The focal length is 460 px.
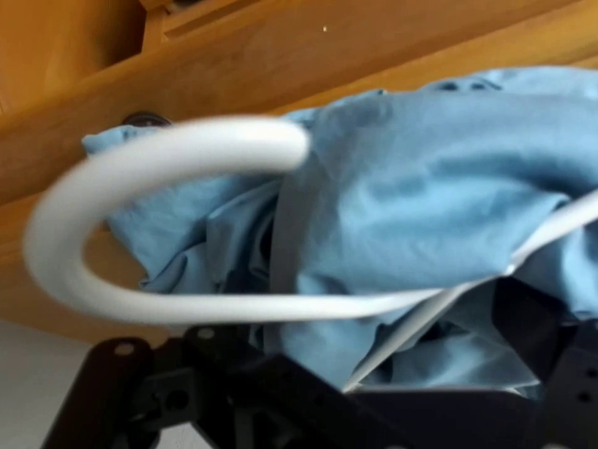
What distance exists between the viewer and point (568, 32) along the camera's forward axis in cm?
15.2

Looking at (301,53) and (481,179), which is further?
(301,53)

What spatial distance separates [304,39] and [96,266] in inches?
6.29

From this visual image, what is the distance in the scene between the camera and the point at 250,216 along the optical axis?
0.17 meters

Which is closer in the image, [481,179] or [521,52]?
[481,179]

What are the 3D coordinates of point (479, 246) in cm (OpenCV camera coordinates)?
(4.6, 0.5, 11.6)

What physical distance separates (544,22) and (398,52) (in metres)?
0.05

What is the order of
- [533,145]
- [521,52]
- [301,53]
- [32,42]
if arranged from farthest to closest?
[32,42], [301,53], [521,52], [533,145]

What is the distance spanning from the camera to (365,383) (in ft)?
0.82

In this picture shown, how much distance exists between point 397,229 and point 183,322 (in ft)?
0.19

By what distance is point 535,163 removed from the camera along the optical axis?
0.12m

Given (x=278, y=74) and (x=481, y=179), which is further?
(x=278, y=74)

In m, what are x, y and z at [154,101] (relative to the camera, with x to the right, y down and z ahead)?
(-0.066, -0.056, 0.209)

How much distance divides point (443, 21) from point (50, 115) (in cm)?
18.2

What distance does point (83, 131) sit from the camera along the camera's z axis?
0.22 m

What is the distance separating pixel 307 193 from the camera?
0.435 ft

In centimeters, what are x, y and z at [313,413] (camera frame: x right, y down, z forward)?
(0.2, 3.3, 8.1)

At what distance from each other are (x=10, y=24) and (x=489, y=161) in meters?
0.36

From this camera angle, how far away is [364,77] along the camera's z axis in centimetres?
19.5

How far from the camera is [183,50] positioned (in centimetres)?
19.4

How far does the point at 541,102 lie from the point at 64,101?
0.654 ft

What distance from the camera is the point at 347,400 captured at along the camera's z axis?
0.277 ft

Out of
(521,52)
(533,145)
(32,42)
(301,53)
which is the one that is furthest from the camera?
(32,42)
